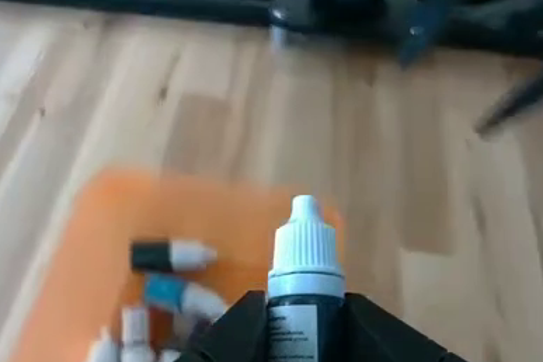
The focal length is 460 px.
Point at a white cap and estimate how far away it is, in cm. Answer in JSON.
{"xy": [135, 313], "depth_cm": 23.6}
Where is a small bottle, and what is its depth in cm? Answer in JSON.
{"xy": [138, 358], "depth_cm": 22.5}
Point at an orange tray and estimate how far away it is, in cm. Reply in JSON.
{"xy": [132, 204], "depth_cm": 29.6}
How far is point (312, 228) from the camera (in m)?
0.10
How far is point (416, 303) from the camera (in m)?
0.27
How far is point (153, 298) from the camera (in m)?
0.24
